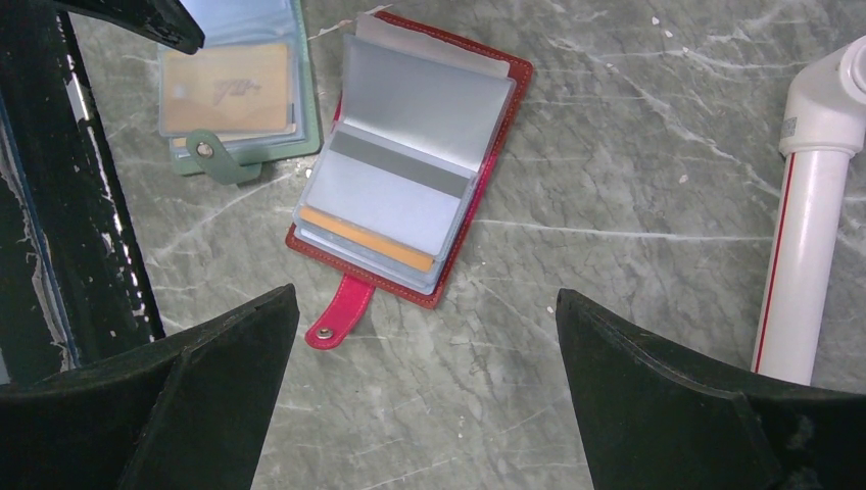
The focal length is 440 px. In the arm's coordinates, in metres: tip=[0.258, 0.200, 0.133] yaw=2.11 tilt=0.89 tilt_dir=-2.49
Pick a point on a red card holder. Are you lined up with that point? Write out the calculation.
Red card holder: pixel (338, 321)
Spot straight below the gripper: (460, 275)
Gap right in the picture ≈ -0.072 m
Gap up in the picture ≈ -0.027 m
Picture right, in the arm's axes = (cos(yaw), sin(yaw)) = (cos(2.11), sin(2.11)) = (-0.513, 0.858)
Picture up, in the arm's axes = (-sin(yaw), cos(yaw)) = (-0.858, -0.513)
Move = gap right × picture right + gap up × picture up = -0.072 × (-0.513, 0.858) + (-0.027) × (-0.858, -0.513) = (0.060, -0.048) m
Goal = tip + move = (0.258, 0.200) + (0.060, -0.048) = (0.318, 0.152) m
Distance to move = √(0.060² + (-0.048)²) = 0.077 m
Lined up (within 0.02 m)? 0.077 ≥ 0.02, so no
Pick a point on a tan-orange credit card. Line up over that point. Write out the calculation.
Tan-orange credit card: pixel (227, 84)
Spot straight below the gripper: (460, 275)
Gap right in the picture ≈ -0.149 m
Gap up in the picture ≈ 0.121 m
Picture right, in the arm's axes = (cos(yaw), sin(yaw)) = (cos(2.11), sin(2.11)) = (-0.513, 0.858)
Picture up, in the arm's axes = (-sin(yaw), cos(yaw)) = (-0.858, -0.513)
Move = gap right × picture right + gap up × picture up = -0.149 × (-0.513, 0.858) + 0.121 × (-0.858, -0.513) = (-0.027, -0.190) m
Goal = tip + move = (0.258, 0.200) + (-0.027, -0.190) = (0.231, 0.010) m
Distance to move = √((-0.027)² + (-0.190)²) = 0.192 m
Lined up to begin with (within 0.02 m)? 0.192 ≥ 0.02, so no
